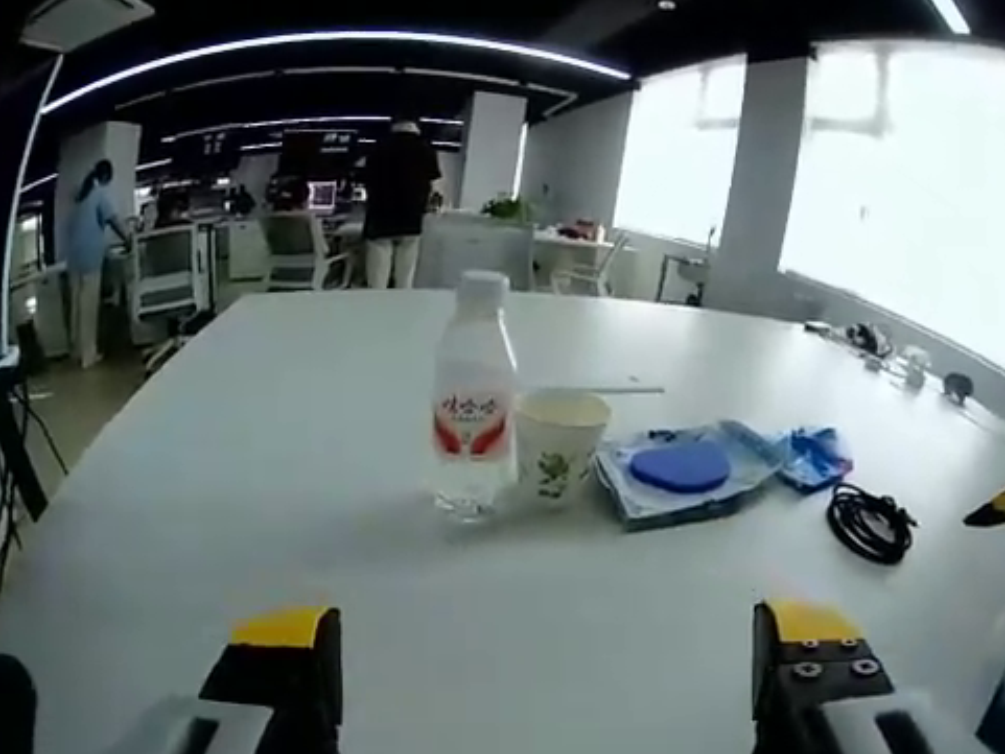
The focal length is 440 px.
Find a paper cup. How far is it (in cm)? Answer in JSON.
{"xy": [563, 450], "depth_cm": 31.4}
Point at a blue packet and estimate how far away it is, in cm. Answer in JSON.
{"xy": [815, 456], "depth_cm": 46.7}
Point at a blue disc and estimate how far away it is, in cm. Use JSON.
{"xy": [682, 473], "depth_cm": 39.2}
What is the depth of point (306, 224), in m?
2.173
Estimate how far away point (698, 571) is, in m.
0.300
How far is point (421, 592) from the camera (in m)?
0.252
